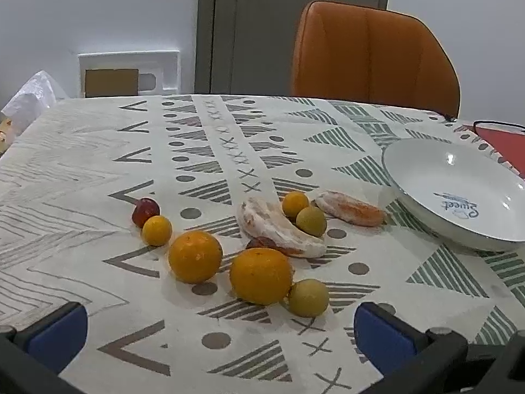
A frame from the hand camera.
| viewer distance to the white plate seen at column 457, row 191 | 16 inches |
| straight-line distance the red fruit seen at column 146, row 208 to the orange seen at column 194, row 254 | 3 inches |
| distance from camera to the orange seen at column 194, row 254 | 11 inches |
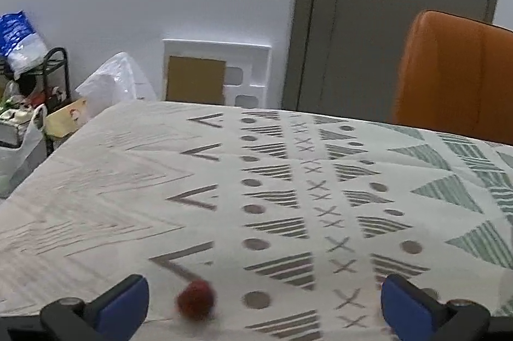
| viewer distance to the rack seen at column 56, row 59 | 63 inches |
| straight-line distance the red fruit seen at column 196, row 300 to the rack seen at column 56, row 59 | 69 inches |
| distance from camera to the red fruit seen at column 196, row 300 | 9 inches |
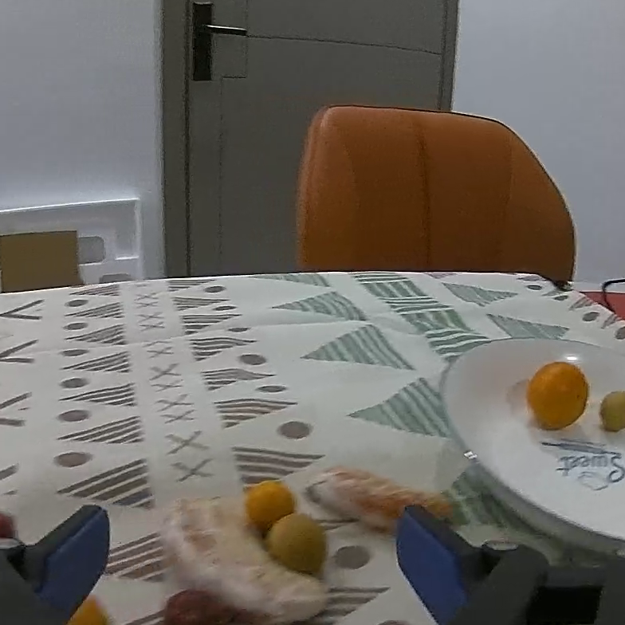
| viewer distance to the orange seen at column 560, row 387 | 13 inches |
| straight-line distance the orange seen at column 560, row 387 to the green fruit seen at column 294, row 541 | 8 inches |
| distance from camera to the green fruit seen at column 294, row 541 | 10 inches |
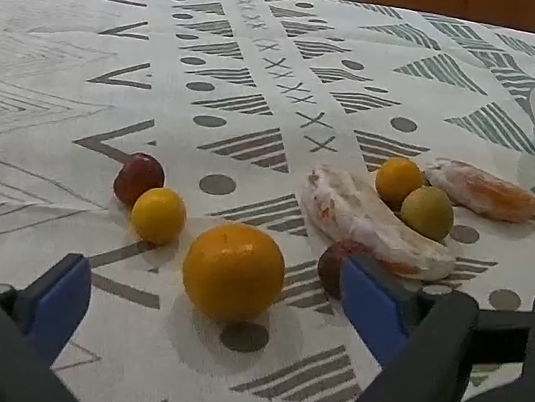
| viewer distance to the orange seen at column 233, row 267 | 7 inches |
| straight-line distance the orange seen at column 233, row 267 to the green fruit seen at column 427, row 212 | 4 inches |
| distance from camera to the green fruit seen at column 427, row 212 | 10 inches |
